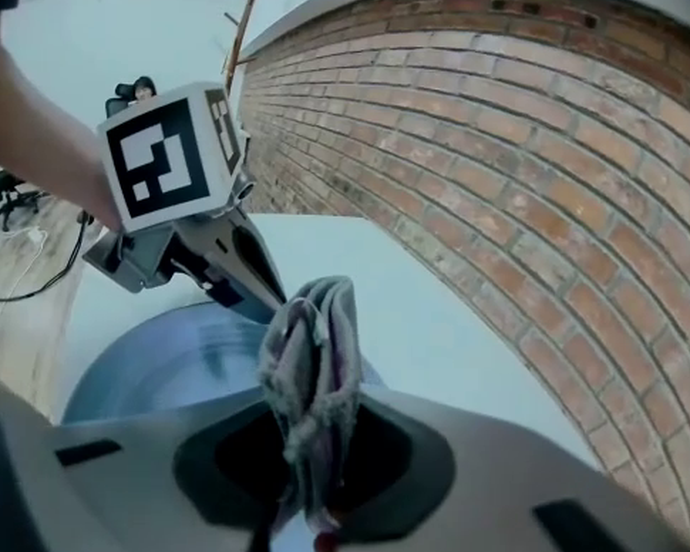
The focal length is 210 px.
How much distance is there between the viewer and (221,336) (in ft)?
0.58

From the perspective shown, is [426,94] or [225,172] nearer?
[225,172]

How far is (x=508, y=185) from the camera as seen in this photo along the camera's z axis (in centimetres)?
33.6

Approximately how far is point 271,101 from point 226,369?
150.2 centimetres

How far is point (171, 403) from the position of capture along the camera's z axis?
0.412 ft

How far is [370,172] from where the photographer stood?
586 mm

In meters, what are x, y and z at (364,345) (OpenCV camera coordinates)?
(0.026, 0.086, 0.262)

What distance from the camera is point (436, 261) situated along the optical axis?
47.5 centimetres

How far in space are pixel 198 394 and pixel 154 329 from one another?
0.222 feet

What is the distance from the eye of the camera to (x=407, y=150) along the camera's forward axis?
1.588 ft

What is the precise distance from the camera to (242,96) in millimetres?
1550

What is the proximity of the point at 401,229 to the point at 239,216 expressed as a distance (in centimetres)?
43.6

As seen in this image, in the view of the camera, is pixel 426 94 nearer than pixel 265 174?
Yes

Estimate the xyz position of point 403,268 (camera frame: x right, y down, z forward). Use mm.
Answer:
(124, -17, 455)

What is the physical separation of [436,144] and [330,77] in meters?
0.56

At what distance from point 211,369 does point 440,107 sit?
0.62 m

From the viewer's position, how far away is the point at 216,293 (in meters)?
0.15

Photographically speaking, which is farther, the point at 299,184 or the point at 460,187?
the point at 299,184

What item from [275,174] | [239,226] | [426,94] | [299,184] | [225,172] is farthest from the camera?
[275,174]

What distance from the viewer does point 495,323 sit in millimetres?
383

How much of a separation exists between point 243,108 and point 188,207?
2220 millimetres

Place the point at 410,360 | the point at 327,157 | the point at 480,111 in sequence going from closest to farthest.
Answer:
the point at 410,360
the point at 480,111
the point at 327,157

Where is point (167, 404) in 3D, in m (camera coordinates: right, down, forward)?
(-0.141, 0.107, 0.123)
